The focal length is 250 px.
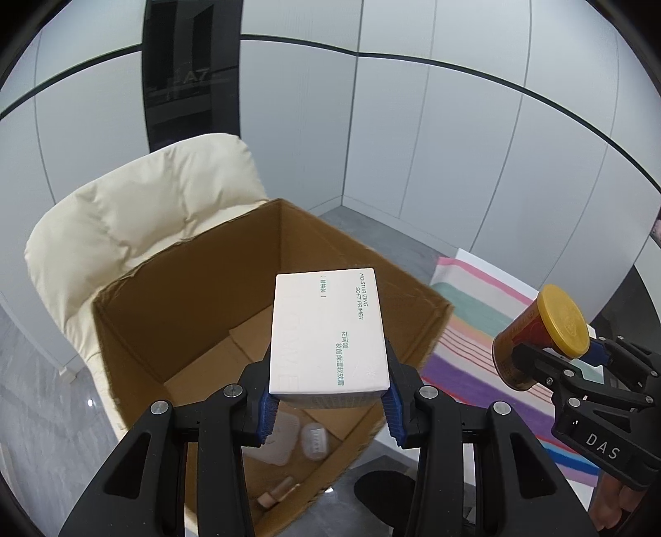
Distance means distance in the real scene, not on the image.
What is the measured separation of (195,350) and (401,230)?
1374mm

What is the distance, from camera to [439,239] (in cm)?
135.1

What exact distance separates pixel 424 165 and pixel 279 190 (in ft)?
2.514

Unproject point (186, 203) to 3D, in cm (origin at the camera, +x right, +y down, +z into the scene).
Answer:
(-27.9, -15.0, 43.0)

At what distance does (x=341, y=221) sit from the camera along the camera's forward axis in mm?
1547

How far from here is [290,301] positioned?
99 millimetres

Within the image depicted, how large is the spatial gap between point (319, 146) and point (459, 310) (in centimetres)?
115.0

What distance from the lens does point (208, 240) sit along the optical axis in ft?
0.951

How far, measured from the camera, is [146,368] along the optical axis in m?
0.285

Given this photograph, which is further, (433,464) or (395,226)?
(395,226)

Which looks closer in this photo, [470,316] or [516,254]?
[470,316]

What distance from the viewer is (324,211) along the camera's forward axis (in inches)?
62.78

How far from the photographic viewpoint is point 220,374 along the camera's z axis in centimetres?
36.6

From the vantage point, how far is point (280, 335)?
91mm

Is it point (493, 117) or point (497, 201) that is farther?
point (497, 201)

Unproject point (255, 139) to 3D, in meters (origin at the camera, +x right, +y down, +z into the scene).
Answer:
(-0.308, -0.589, 0.922)

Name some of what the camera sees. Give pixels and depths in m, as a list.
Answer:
- white pack (279, 440): 0.287 m
- striped cloth (475, 331): 0.425 m
- cream padded chair (136, 223): 0.351 m
- brown can (537, 343): 0.114 m
- open carton (207, 314): 0.351 m
- white box (329, 335): 0.090 m

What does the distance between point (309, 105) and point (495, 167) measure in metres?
0.943
